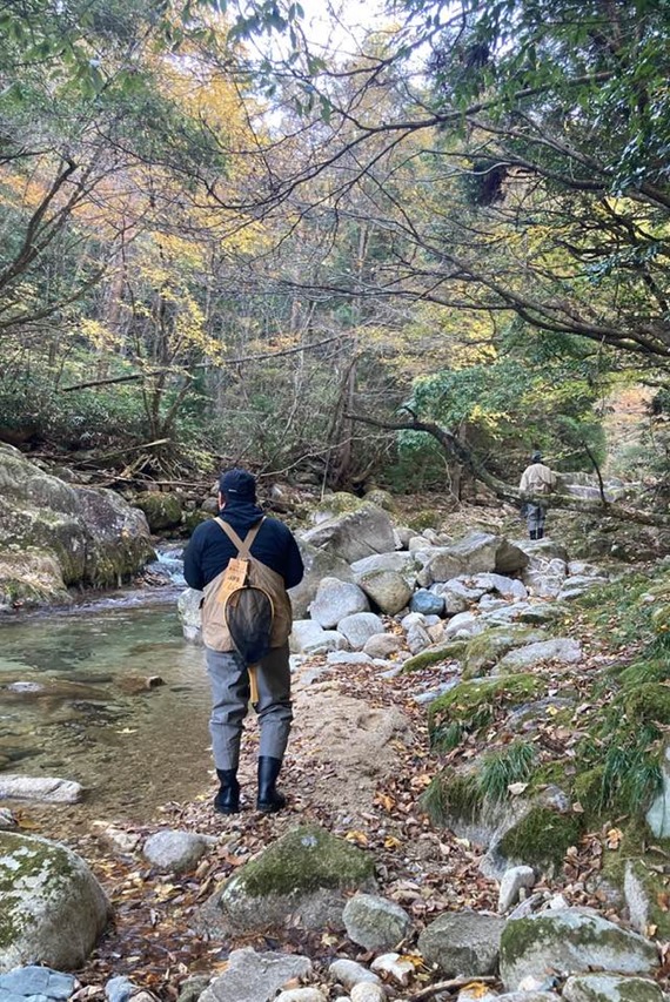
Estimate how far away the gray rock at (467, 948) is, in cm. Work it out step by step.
Opposite edges: (417, 944), (500, 944)
Actual size ≈ 29.4 cm
Apparent size = 500 - 417 = 83 px
Focal length ≈ 670 px
Distance = focal length * actual size / apparent size = 670 * 29.4 / 83 = 237.3 cm
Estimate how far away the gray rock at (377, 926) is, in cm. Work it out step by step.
Opposite edges: (342, 923), (411, 923)
Actual size ≈ 26.3 cm
Apparent size = 411 - 342 = 69 px
Distance = focal length * actual size / apparent size = 670 * 26.3 / 69 = 255.4 cm
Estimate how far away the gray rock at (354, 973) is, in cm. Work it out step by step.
Opposite edges: (337, 959), (378, 984)
Actual size ≈ 16.6 cm
Apparent size = sqrt((378 - 337)^2 + (984 - 959)^2) = 48 px
Distance = focal length * actual size / apparent size = 670 * 16.6 / 48 = 231.7 cm
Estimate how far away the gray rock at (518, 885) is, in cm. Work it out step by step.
Opposite edges: (497, 909), (535, 874)
Actual size ≈ 20.8 cm
Apparent size = sqrt((535 - 497)^2 + (909 - 874)^2) = 52 px
Distance = focal length * actual size / apparent size = 670 * 20.8 / 52 = 268.0 cm
